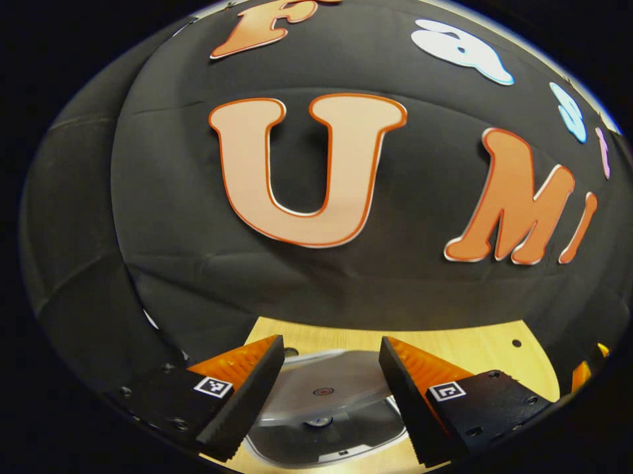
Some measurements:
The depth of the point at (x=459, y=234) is 39 cm.
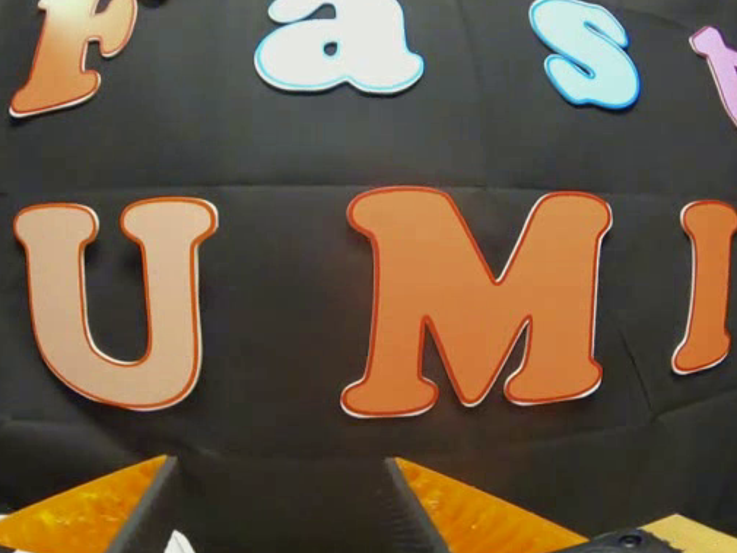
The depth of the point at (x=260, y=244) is 60 cm.
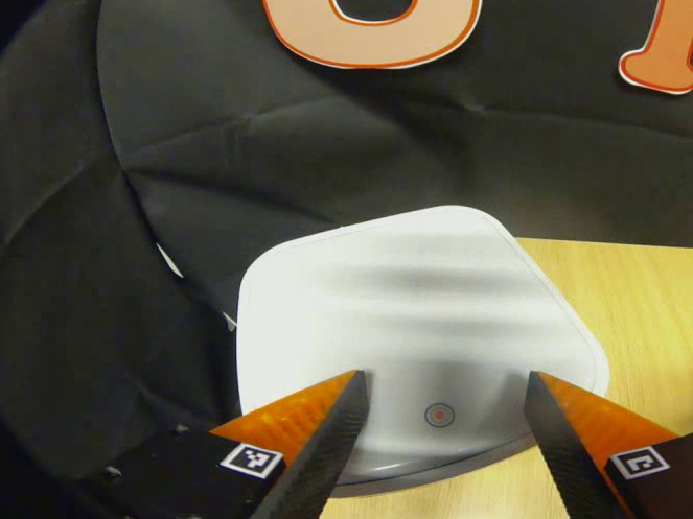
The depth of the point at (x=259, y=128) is 53 cm.
